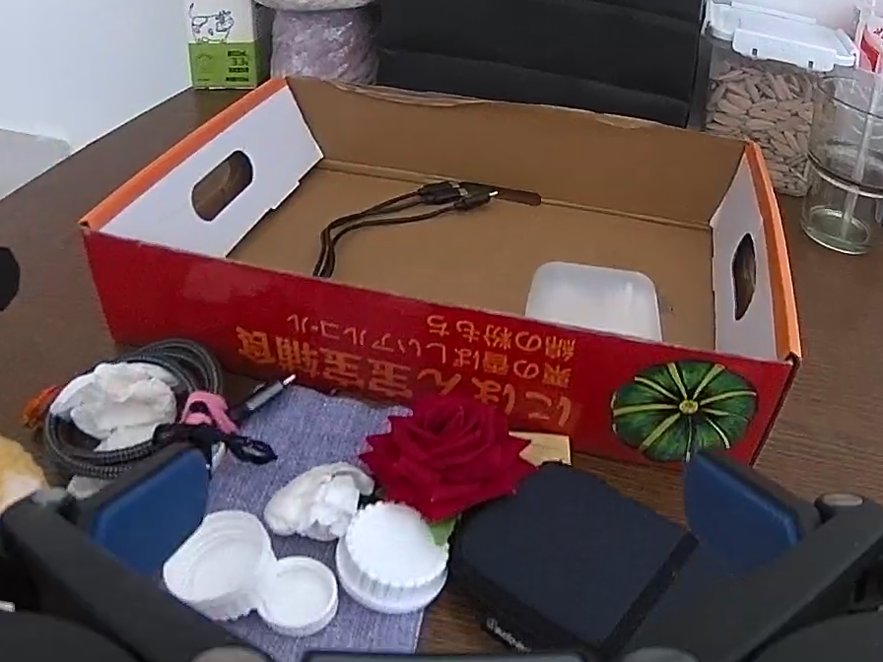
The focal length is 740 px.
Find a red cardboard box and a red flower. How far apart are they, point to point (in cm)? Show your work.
Red cardboard box: at (645, 178), depth ~ 47.2 cm
Red flower: at (443, 459), depth ~ 25.6 cm
Gap in the image plane ~ 18.6 cm
Depth gap = 47.2 - 25.6 = 21.6 cm
Total distance = sqrt(gap in the image plane**2 + depth gap**2) = sqrt(18.6**2 + 21.6**2) = 28.5 cm
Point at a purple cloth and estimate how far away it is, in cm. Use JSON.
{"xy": [311, 428], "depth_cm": 31.1}
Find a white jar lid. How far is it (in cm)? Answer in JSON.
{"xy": [755, 32], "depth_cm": 48.5}
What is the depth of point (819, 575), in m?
0.068
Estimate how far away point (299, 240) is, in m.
0.453
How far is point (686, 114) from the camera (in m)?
0.525
